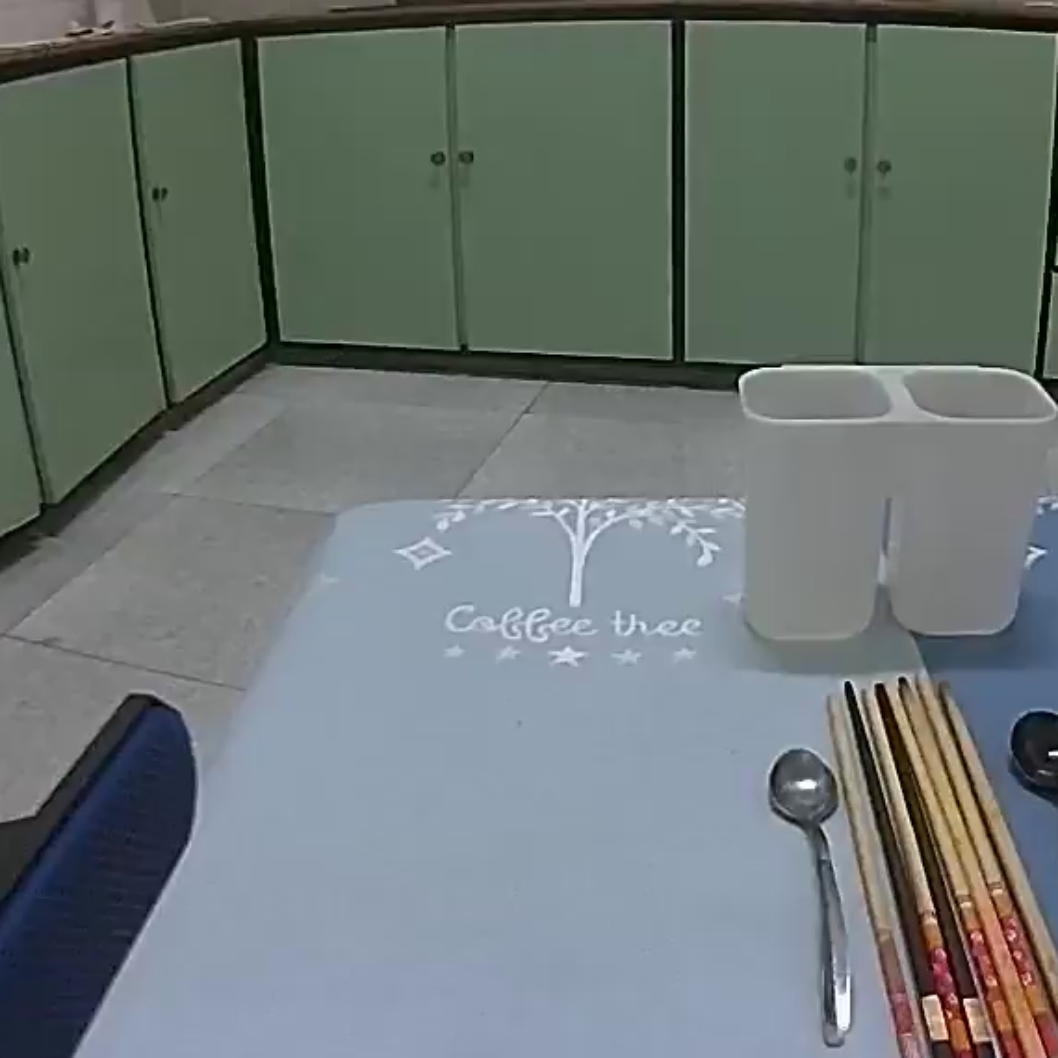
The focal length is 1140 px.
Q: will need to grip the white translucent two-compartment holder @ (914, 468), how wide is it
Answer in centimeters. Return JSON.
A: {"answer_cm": 14.5}
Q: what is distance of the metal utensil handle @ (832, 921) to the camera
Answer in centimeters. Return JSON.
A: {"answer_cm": 37.8}
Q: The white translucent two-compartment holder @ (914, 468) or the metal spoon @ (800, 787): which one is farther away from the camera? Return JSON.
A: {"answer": "white translucent two-compartment holder"}
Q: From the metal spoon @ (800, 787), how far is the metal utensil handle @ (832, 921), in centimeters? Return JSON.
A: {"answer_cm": 7.0}
